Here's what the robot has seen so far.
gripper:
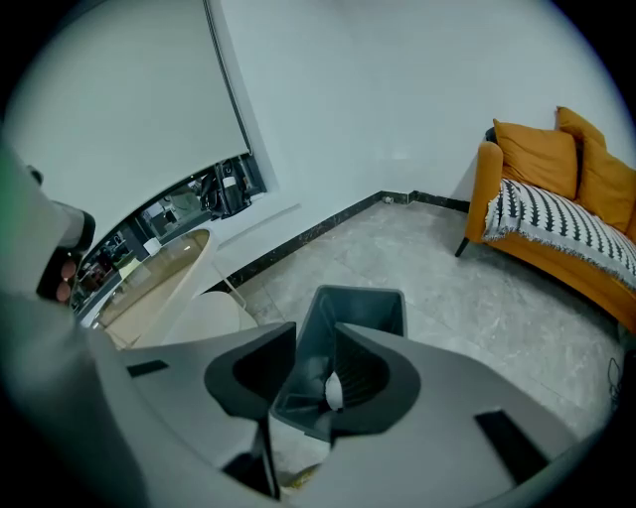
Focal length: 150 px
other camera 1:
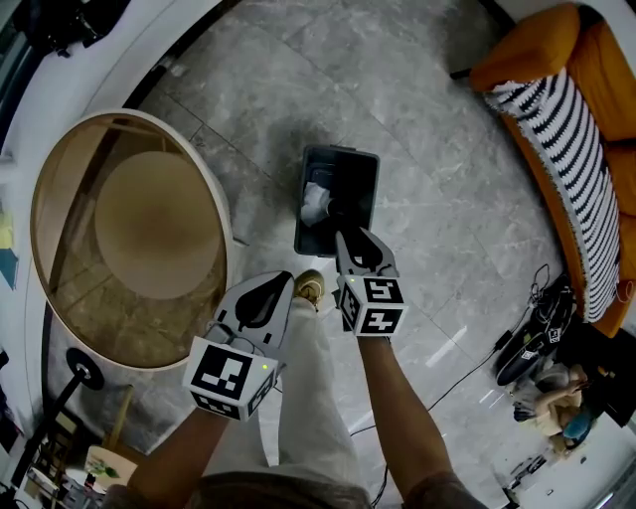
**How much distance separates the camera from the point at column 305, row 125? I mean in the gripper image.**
About 70.0 centimetres

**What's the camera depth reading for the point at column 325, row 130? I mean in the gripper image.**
About 77.6 centimetres

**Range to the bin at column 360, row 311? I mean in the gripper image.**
About 31.8 centimetres

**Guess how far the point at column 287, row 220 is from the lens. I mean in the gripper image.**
About 87.7 centimetres

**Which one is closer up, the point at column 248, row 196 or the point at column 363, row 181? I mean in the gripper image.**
The point at column 248, row 196

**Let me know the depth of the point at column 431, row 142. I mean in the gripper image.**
About 77.8 centimetres

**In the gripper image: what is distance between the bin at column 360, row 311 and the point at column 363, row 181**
About 110.6 centimetres

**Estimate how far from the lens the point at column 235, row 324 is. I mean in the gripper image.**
About 39.6 centimetres

